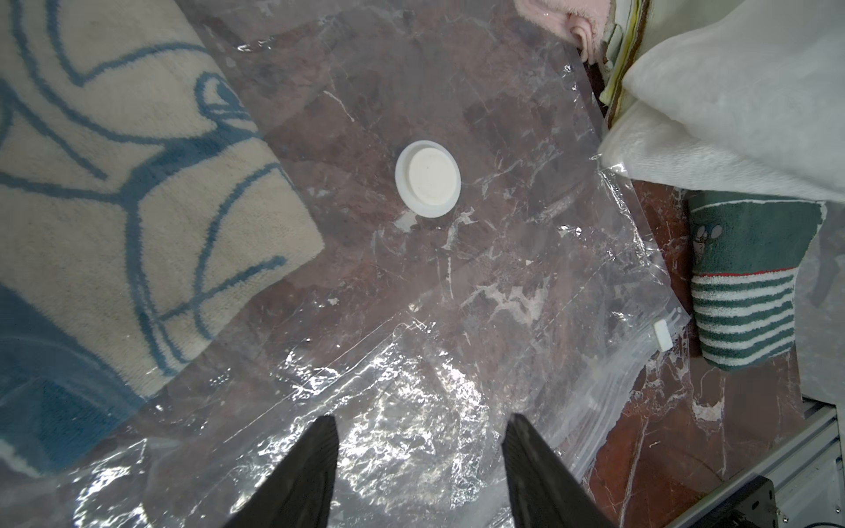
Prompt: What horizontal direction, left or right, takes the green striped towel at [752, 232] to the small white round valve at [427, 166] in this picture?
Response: Left.

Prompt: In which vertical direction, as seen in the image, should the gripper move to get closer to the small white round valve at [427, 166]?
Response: Up.

